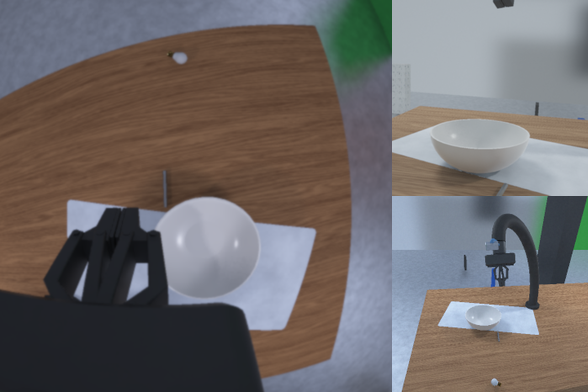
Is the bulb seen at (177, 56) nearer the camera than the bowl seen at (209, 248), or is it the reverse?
The bulb.
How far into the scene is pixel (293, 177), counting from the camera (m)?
0.436 meters.
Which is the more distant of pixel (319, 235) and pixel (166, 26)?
Pixel (166, 26).
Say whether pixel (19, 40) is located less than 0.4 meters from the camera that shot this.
No.
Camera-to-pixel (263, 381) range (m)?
1.311 meters.
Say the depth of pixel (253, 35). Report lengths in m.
0.391 meters.
